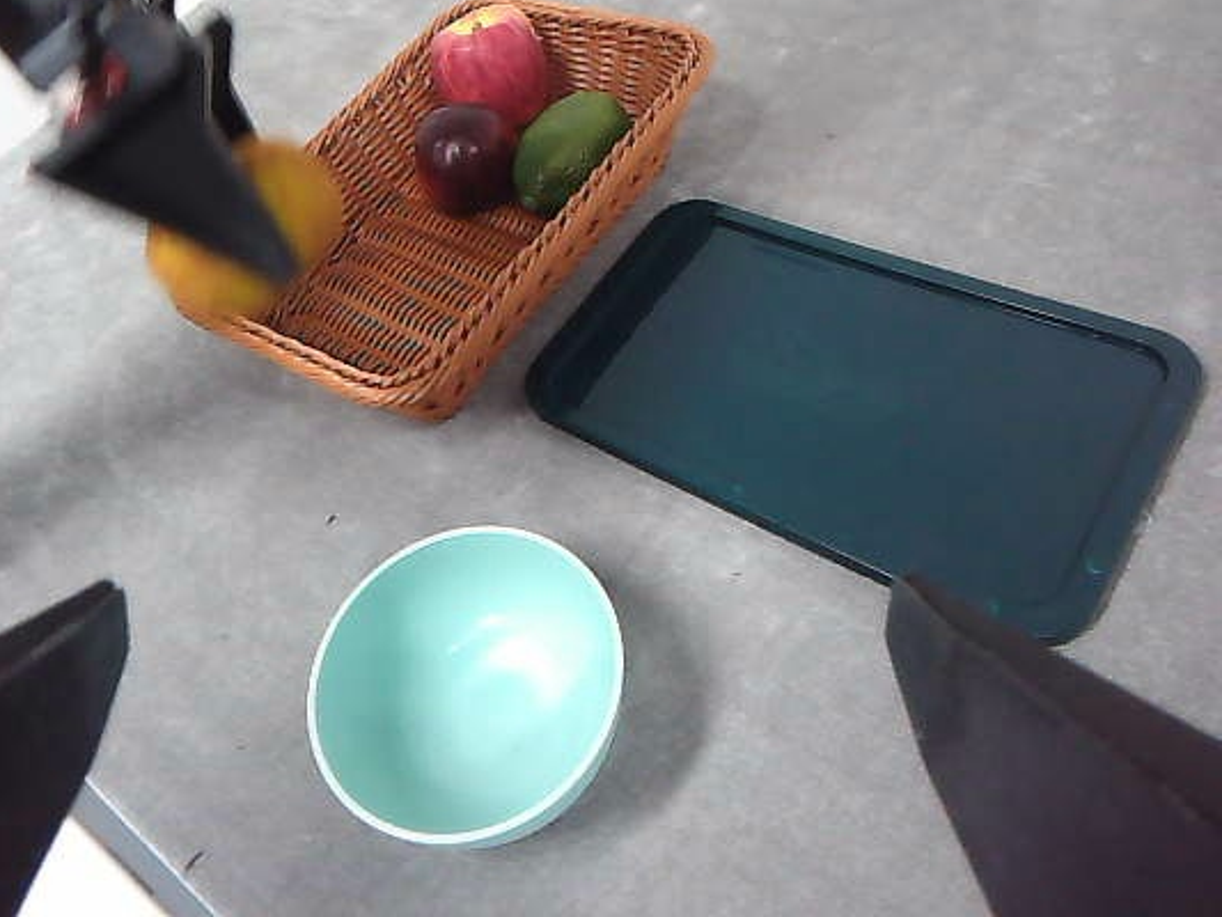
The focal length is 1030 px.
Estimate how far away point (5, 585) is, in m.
0.54
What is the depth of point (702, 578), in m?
0.44
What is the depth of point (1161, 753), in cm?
8.2
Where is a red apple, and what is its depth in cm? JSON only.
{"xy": [489, 58], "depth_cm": 59.6}
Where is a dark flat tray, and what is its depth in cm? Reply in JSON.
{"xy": [863, 409], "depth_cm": 46.8}
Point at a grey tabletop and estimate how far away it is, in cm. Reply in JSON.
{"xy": [1042, 24], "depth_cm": 60.6}
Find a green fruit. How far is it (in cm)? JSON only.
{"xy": [567, 152], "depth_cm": 54.9}
